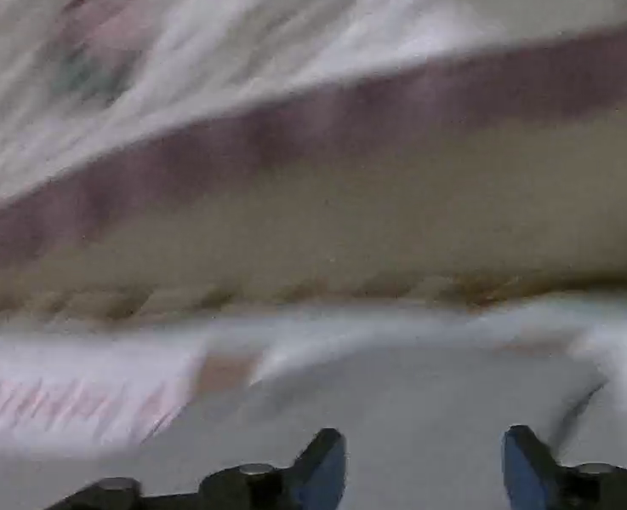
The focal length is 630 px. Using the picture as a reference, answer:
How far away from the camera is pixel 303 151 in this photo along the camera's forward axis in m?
0.349

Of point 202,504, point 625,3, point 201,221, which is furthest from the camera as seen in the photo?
point 201,221

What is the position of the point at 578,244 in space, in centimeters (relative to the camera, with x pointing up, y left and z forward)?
(0.8, -17.2, 39.0)

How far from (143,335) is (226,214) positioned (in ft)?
0.361

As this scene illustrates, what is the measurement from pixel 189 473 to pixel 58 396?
0.118 metres

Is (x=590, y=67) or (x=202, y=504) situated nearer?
(x=202, y=504)

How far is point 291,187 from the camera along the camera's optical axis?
14.58 inches

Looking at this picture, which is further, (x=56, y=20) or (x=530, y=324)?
(x=530, y=324)

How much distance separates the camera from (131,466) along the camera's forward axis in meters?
0.341

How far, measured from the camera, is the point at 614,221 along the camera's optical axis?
0.375 metres

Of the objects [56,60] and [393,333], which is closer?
[56,60]

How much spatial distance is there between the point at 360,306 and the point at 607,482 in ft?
1.127

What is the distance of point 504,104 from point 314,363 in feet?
0.630

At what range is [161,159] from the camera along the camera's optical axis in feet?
1.191

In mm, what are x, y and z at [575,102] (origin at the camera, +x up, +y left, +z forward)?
(81, -133, 301)

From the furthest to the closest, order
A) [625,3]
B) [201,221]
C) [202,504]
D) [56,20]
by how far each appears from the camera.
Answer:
[201,221] > [56,20] > [625,3] > [202,504]

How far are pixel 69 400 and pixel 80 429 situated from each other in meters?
0.028

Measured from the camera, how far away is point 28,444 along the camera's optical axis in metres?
0.359

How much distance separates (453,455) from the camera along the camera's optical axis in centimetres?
32.3

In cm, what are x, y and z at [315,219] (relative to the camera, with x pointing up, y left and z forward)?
(2.2, -0.1, 38.8)

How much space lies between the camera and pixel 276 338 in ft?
1.351

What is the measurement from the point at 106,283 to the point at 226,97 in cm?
17.1

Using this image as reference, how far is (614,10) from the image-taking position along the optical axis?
270mm
